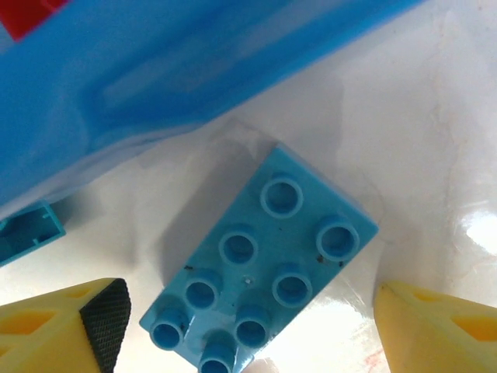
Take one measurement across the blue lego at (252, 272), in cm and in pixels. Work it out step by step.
Actual size ≈ 3.1 cm
Edges: (208, 235), (299, 312)
Size in pixels = √((299 − 208)² + (312 − 235)²) = 119 px
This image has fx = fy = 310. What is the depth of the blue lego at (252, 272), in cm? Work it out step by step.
Distance = focal length × actual size / size in pixels = 310 × 3.1 / 119 = 8.1 cm
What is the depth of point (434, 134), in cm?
8.2
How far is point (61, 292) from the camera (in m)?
0.080
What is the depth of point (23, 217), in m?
0.091
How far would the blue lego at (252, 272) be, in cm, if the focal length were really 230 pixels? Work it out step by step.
Distance = focal length × actual size / size in pixels = 230 × 3.1 / 119 = 6.0 cm
